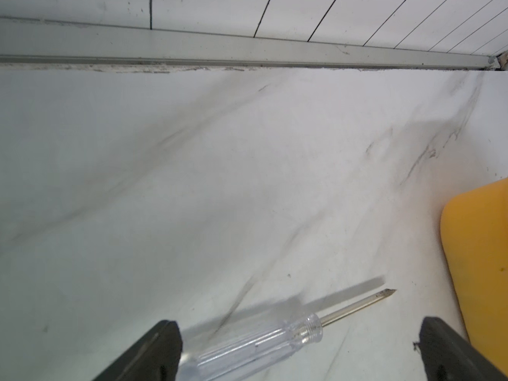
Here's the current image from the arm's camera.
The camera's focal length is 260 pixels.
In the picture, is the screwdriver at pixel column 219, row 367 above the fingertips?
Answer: no
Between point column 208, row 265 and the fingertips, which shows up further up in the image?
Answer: point column 208, row 265
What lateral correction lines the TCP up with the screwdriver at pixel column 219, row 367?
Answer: 34 mm left
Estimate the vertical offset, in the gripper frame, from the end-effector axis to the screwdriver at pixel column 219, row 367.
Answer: 45 mm down
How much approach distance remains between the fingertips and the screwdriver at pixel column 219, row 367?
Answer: 12 mm
